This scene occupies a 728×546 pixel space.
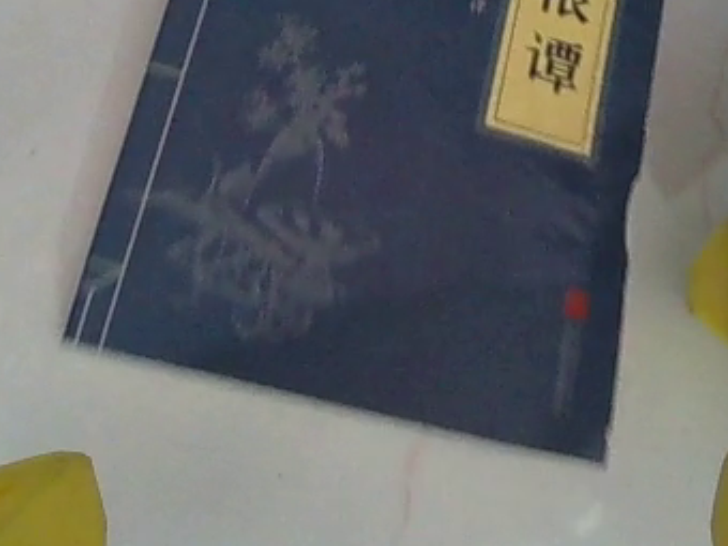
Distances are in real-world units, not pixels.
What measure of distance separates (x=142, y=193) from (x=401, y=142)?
0.215 ft

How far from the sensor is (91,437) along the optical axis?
203 mm

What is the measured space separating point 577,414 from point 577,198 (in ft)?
0.19

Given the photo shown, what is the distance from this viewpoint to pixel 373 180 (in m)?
0.21

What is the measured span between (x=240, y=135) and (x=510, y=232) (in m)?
0.07

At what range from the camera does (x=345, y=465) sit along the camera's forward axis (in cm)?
21.9

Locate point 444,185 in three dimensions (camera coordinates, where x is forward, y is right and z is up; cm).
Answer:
(21.8, 2.1, 2.3)

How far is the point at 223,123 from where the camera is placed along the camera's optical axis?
205mm

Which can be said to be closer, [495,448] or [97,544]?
[97,544]

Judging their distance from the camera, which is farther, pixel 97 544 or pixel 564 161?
pixel 564 161

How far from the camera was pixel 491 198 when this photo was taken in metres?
0.22

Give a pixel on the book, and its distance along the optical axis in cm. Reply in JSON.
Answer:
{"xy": [395, 97], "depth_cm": 21.5}

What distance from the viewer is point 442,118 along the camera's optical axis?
0.22 m

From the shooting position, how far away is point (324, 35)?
0.21 meters

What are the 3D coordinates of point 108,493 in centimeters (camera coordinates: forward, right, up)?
(20.4, -5.9, -5.1)

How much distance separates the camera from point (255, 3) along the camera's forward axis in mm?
209
